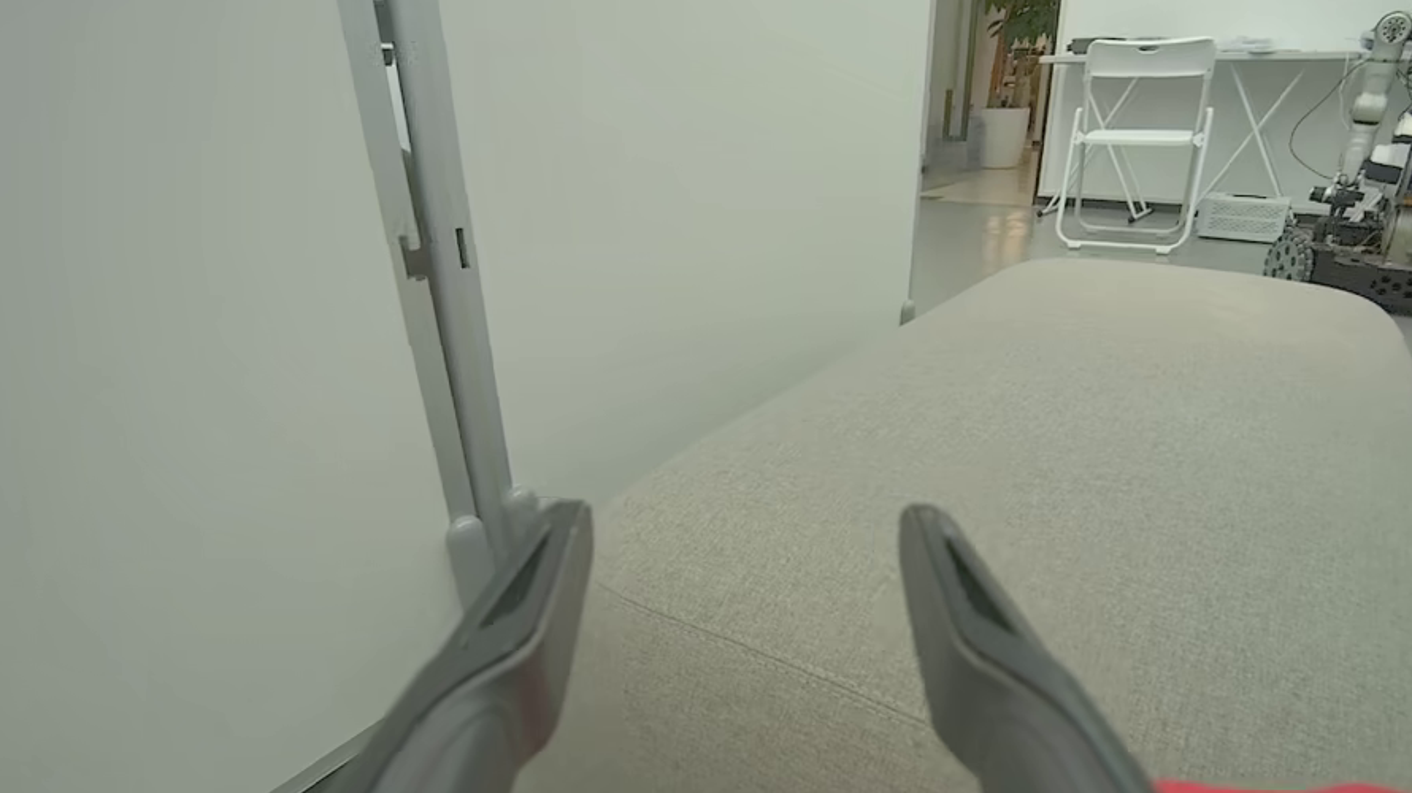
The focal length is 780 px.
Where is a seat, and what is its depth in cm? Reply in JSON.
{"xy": [1127, 61], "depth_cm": 293.1}
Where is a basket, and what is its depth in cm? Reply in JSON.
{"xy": [1239, 219], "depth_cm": 305.0}
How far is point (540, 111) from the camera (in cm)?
68.3
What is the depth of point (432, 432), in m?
0.68
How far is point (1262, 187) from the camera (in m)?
2.98
